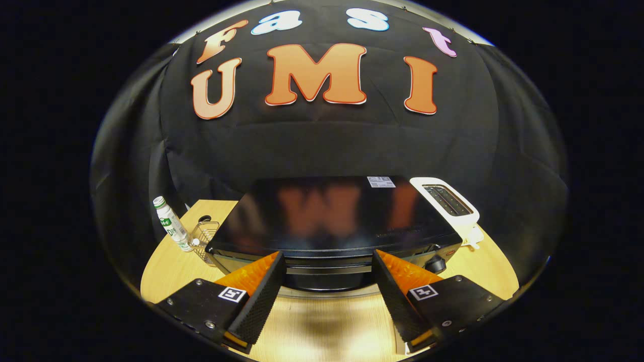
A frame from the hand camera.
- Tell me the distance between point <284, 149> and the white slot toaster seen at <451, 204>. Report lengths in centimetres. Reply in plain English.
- As the crow flies, point <284, 149> to the white slot toaster seen at <451, 204> is 55.1 centimetres.
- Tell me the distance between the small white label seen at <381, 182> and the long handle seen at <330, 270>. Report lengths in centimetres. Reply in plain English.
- As the crow flies, the small white label seen at <381, 182> to the long handle seen at <330, 270> is 21.1 centimetres.
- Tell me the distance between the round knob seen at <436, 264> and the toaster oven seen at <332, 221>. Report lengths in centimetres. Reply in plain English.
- As the crow flies, the round knob seen at <436, 264> to the toaster oven seen at <332, 221> is 16.2 centimetres.
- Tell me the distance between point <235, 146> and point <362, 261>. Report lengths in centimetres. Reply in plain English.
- As the crow flies, point <235, 146> to point <362, 261> is 63.4 centimetres.
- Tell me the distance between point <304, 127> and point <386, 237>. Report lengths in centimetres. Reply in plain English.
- As the crow flies, point <304, 127> to point <386, 237> is 48.8 centimetres.
